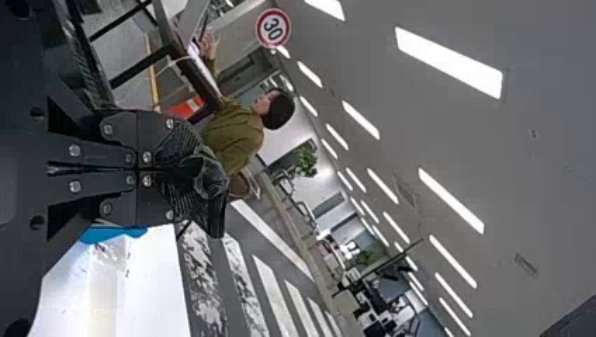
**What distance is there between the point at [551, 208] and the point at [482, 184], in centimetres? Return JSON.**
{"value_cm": 83.2}

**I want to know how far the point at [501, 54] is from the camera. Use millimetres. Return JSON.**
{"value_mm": 2314}

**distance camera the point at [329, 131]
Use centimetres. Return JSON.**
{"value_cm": 762.2}

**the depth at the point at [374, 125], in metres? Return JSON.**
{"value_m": 5.622}

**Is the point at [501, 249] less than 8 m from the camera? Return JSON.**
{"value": true}

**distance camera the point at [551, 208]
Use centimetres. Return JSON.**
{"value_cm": 272.4}

